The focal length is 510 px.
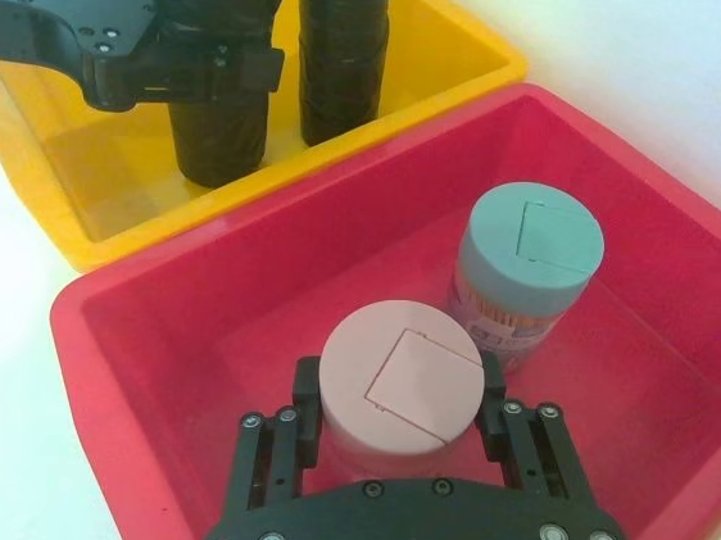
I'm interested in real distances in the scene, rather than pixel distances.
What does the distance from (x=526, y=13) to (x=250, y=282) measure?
0.727ft

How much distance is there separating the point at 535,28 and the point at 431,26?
6.0 centimetres

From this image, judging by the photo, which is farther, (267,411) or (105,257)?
(267,411)

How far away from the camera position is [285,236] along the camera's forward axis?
0.215m

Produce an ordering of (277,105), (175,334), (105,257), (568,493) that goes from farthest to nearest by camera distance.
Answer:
(277,105) > (175,334) > (105,257) > (568,493)

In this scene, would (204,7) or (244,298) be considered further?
(244,298)

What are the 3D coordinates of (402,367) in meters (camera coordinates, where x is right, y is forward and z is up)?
(0.013, 0.154, -0.030)

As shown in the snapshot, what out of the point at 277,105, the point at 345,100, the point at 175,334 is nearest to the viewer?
the point at 175,334

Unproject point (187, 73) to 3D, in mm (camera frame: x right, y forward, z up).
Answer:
(-68, 201, 77)

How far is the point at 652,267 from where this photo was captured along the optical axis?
0.231m

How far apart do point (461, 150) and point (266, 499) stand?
18.5 cm

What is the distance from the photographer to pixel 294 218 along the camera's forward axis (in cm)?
21.0

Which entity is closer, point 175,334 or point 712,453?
point 712,453

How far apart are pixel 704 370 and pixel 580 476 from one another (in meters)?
0.151

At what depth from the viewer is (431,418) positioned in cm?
14.7

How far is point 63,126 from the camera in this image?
30.6 centimetres

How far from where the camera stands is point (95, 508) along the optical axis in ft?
0.655

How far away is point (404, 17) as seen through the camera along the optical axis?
0.319 m

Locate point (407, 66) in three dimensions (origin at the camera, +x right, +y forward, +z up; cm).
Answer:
(3.1, 33.6, 13.6)

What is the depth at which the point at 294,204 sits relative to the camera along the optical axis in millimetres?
204

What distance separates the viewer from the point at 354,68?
255 mm

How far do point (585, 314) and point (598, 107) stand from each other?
0.383 ft

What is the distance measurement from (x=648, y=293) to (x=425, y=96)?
0.184 meters
